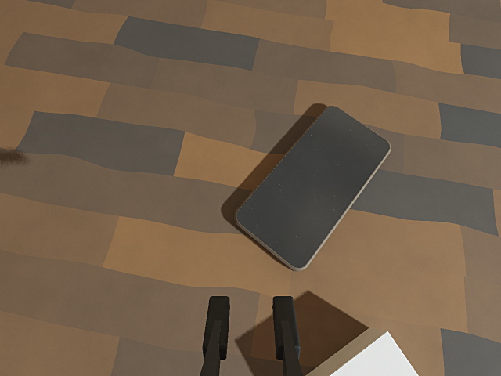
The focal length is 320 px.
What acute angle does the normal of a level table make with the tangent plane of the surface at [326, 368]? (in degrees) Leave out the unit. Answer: 0
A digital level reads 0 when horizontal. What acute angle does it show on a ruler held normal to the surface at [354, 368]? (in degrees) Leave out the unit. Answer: 90
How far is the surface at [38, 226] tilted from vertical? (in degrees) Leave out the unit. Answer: 90
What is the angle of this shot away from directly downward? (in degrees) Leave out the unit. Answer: 21
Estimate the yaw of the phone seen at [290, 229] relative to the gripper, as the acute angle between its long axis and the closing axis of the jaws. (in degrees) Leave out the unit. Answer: 51
